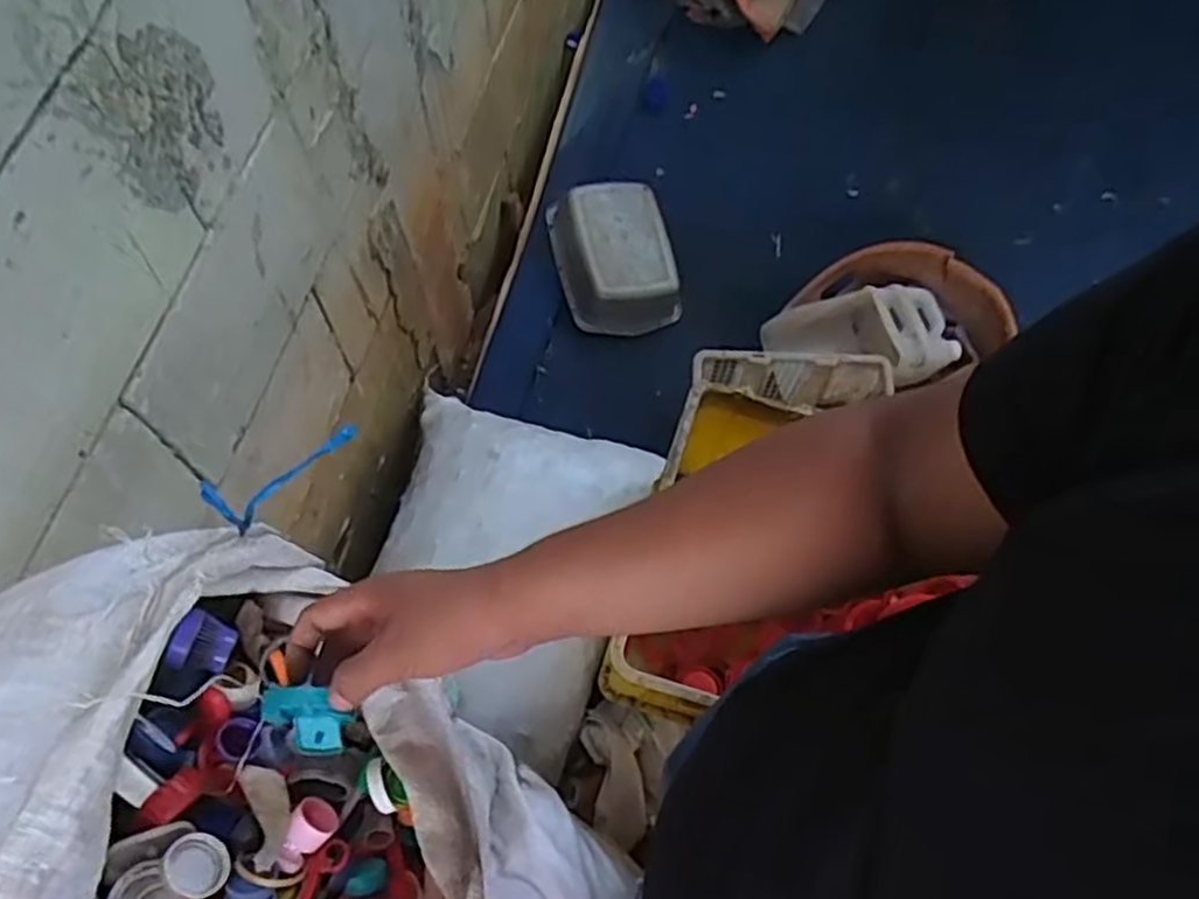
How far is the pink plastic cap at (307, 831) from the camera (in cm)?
55.9
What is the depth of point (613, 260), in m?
1.617
